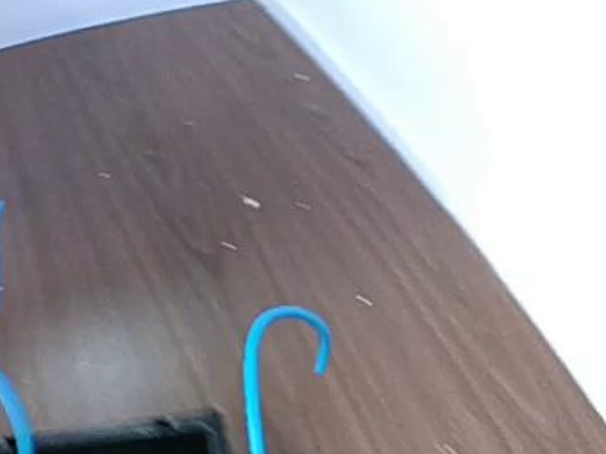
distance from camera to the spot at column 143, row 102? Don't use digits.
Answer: twenty-five inches
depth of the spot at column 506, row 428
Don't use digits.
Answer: seventeen inches
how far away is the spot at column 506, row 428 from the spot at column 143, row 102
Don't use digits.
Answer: nineteen inches
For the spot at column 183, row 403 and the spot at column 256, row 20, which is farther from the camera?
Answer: the spot at column 256, row 20
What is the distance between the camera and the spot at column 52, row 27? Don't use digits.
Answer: twenty-nine inches
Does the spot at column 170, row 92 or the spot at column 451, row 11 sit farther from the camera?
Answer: the spot at column 170, row 92
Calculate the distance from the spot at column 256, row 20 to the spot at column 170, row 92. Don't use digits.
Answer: eight inches
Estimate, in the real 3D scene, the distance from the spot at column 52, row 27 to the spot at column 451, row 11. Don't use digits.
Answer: twenty inches
